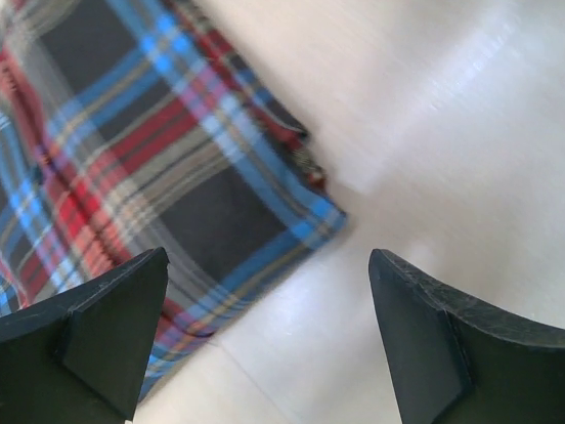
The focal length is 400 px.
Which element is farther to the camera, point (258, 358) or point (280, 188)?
point (258, 358)

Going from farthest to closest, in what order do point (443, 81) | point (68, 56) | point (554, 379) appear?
point (68, 56) → point (443, 81) → point (554, 379)

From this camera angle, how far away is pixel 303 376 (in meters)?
0.210

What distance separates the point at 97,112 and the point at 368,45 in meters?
0.135

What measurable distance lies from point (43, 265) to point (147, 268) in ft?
0.404

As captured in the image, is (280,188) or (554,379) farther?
(280,188)

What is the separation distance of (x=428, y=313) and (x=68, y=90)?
202 mm

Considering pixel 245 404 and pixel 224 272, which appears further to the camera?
pixel 245 404

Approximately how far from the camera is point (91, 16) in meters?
0.202

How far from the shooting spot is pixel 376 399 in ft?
0.635

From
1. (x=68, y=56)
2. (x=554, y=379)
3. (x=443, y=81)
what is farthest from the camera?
(x=68, y=56)

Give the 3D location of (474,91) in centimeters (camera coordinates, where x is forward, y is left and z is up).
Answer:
(16.3, -7.9, 4.9)

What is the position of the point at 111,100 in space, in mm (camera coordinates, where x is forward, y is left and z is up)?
(198, 85, 55)

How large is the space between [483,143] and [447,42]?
1.76 inches

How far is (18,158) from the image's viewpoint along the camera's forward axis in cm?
22.4

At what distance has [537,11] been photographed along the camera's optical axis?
0.151 m

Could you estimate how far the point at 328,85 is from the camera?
0.621 ft

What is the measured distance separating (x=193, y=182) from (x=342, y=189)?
0.228 ft

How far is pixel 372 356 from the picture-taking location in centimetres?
19.3

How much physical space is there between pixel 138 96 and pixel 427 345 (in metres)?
0.169

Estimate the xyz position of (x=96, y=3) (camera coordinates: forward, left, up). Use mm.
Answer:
(202, 94, 106)

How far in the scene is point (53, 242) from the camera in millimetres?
212

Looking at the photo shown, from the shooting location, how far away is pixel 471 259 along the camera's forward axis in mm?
169
